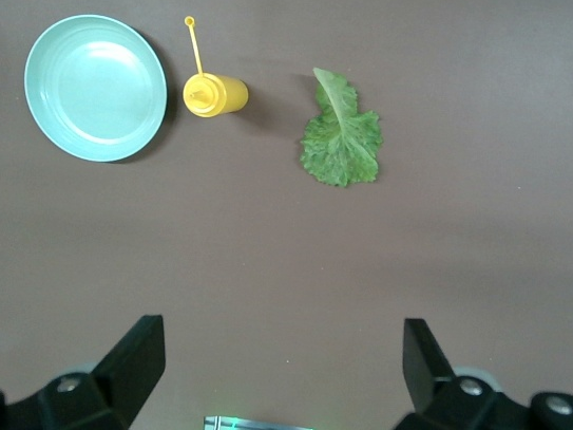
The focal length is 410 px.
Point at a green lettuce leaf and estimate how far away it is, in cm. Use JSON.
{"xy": [341, 142], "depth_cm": 56.9}
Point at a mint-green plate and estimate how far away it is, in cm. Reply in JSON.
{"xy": [95, 86], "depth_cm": 57.8}
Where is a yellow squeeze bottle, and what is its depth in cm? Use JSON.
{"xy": [210, 94], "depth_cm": 43.3}
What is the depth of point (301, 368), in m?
0.66
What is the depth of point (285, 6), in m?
0.56
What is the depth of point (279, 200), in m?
0.61
